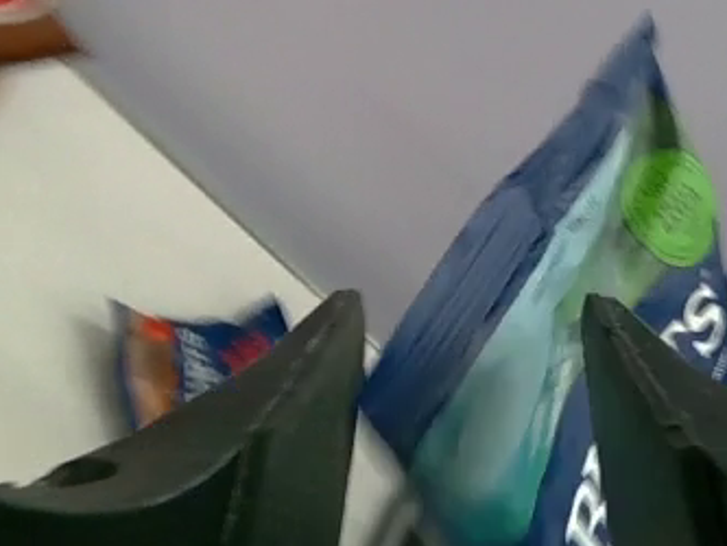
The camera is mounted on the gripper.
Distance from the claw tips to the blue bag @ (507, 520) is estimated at 6.7cm.
